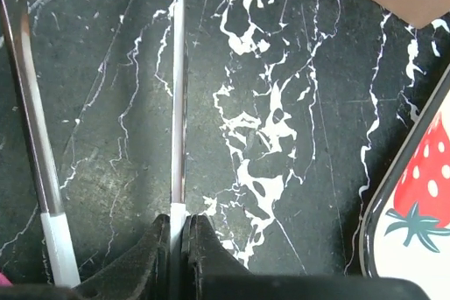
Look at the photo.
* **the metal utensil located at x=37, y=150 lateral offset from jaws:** Left: 65 mm.
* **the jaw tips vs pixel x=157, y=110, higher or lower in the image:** Lower.
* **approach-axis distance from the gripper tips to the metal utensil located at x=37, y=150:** 39 mm.
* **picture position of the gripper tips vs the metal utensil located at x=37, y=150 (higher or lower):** Lower.
